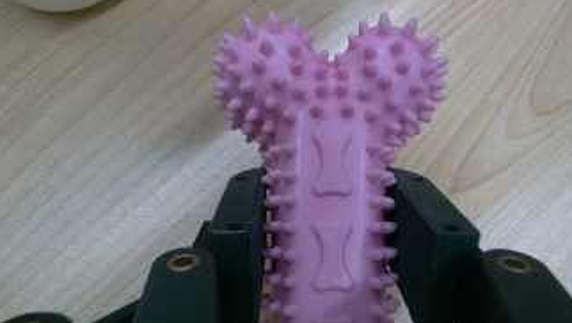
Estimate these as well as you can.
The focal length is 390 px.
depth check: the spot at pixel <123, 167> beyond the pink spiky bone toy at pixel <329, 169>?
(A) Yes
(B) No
A
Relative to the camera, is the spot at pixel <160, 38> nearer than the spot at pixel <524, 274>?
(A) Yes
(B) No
B
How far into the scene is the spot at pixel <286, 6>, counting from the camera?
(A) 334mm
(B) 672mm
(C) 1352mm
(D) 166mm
D
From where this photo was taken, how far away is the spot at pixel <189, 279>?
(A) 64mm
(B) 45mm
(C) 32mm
A
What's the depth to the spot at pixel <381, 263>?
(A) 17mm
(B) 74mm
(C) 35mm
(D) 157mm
B
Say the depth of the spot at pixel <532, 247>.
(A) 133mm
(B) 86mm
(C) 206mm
A
